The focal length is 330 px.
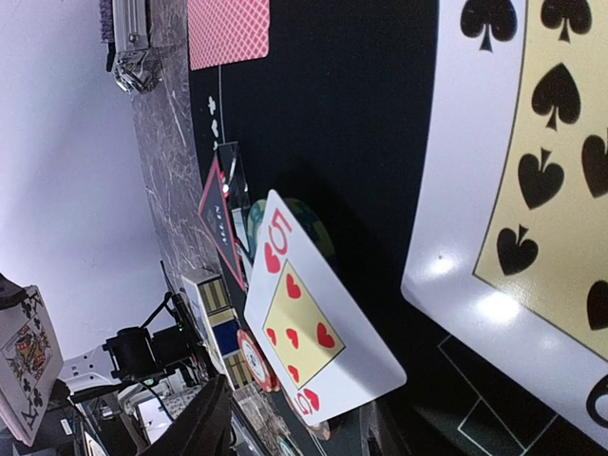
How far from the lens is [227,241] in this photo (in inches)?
5.67

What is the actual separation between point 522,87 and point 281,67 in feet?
0.23

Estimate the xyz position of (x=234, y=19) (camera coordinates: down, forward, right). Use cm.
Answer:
(-7.8, 10.3, -2.3)

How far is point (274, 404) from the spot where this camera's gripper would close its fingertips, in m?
0.14

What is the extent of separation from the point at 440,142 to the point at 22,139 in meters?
0.66

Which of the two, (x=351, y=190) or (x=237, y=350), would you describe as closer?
(x=351, y=190)

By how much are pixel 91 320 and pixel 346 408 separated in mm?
738

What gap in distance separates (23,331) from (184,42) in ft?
0.64

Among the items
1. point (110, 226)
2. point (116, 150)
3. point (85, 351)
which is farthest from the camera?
point (85, 351)

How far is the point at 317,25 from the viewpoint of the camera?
2.77 inches

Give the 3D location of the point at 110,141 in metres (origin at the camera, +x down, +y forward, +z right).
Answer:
(-0.164, 0.528, -0.345)

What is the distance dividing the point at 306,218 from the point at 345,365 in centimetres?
4.4

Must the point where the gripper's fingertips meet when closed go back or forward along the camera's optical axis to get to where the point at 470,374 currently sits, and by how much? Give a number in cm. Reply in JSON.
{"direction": "back", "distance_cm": 3.4}

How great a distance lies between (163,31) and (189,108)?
86 millimetres

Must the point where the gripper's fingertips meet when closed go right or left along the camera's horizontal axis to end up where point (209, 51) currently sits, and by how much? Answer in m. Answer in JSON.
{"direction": "left", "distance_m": 0.039}

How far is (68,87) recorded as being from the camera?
44.7 centimetres

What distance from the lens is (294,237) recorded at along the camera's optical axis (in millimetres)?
89

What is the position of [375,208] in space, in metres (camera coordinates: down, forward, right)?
(-0.005, 0.074, 0.019)

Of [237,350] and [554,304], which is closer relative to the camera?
[554,304]

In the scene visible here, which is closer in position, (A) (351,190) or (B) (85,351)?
(A) (351,190)

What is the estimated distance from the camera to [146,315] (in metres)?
0.71

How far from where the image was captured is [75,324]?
0.61 m

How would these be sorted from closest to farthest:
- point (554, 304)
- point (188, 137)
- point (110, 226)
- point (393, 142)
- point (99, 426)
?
point (554, 304), point (393, 142), point (188, 137), point (110, 226), point (99, 426)

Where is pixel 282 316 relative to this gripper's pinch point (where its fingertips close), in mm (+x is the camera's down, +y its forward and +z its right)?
(-21, 19, -5)

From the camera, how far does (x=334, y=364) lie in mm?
90

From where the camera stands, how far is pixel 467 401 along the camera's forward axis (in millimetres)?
62

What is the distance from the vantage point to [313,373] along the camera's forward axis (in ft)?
0.34
